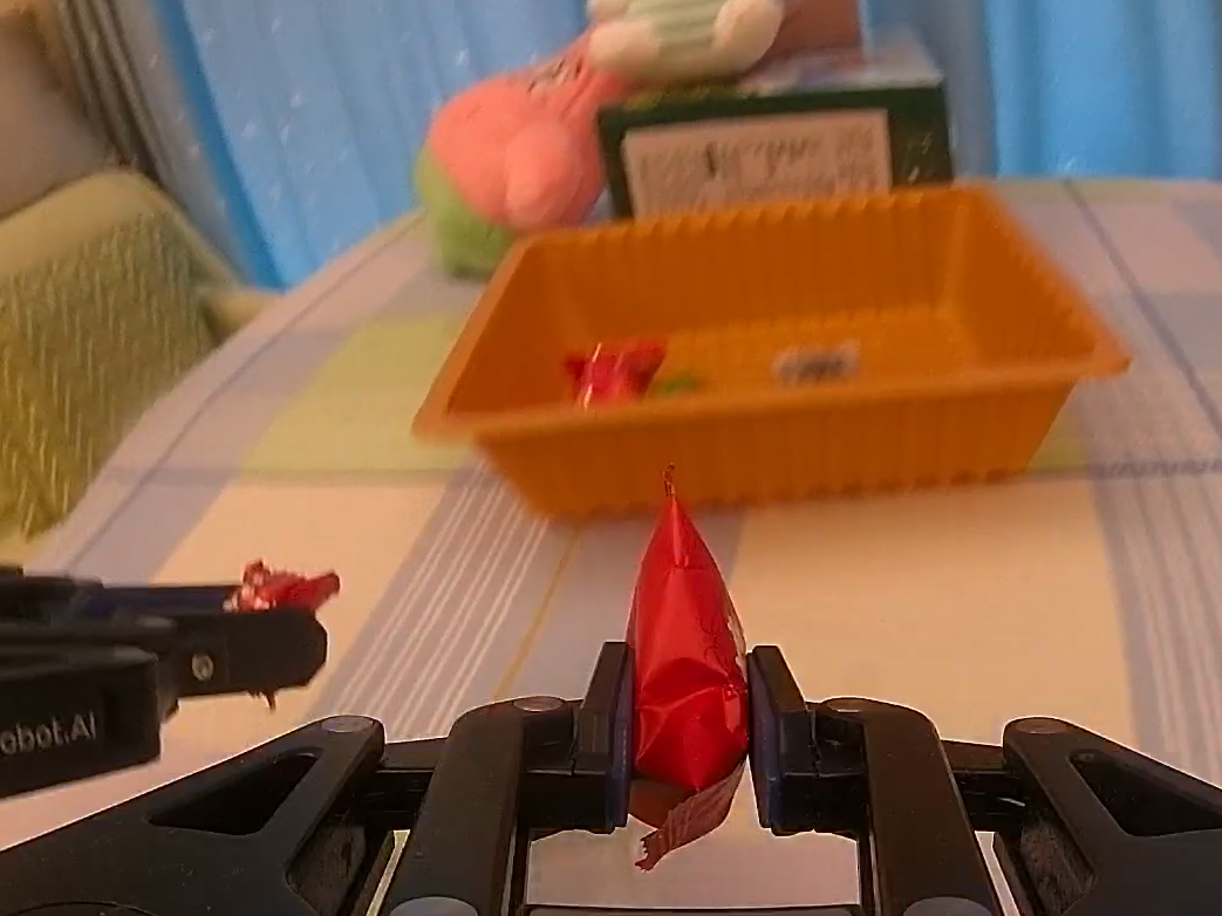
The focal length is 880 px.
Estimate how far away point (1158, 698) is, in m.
0.256
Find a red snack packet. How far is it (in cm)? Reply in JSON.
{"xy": [681, 631], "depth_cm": 13.0}
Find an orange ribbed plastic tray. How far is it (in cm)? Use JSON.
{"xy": [974, 341], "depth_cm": 44.5}
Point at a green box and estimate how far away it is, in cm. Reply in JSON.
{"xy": [851, 118], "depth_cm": 46.3}
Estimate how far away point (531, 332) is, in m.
0.451
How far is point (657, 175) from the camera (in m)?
0.501
